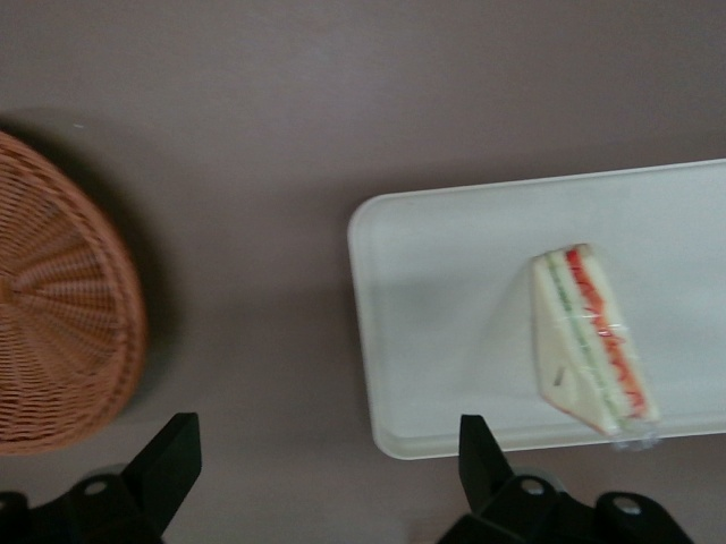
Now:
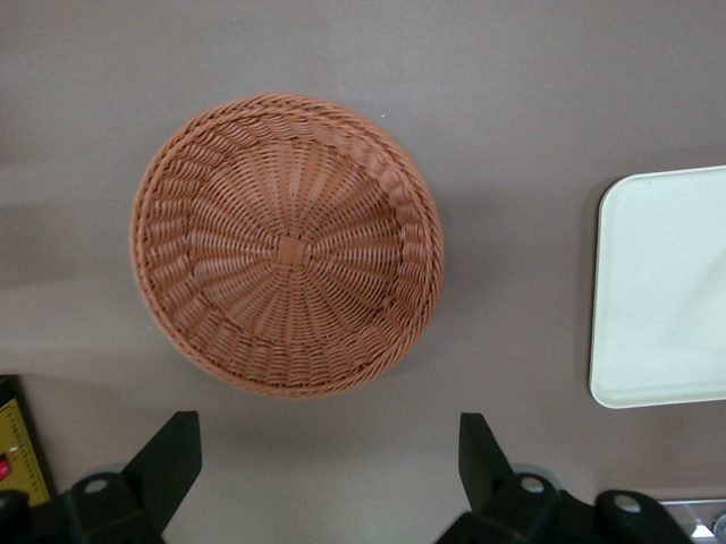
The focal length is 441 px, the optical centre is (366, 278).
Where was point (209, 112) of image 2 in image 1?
out of view
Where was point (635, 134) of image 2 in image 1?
[384, 147]
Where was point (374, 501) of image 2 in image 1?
out of view
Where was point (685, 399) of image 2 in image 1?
hidden
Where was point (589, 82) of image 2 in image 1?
[317, 84]
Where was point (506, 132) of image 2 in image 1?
[228, 145]
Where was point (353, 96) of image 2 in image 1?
[35, 103]
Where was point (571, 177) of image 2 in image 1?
[315, 198]
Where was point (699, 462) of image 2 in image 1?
hidden
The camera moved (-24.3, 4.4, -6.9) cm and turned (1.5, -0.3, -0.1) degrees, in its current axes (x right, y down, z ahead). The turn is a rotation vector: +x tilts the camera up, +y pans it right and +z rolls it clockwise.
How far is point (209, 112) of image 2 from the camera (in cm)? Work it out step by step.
In image 1: out of view, so can't triangulate
Estimated depth ≈ 36.7 cm
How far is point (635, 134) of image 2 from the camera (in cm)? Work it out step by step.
In image 1: (384, 147)
Lens distortion: small
Without the rotation = (384, 147) rotated by (-1.5, 0.3, 0.1) degrees = (386, 159)
Parallax in x = 386 - 635 = -249 px
Pixels from centre = 386 - 366 = 20 px
Depth = (focal length × move right - pixels from centre × move ahead) / parallax = (441 × (-24.3) - 20 × (-6.9)) / (-249) = (-10716.3 - (-138)) / (-249) = -10578.3 / (-249) = 42.5 cm
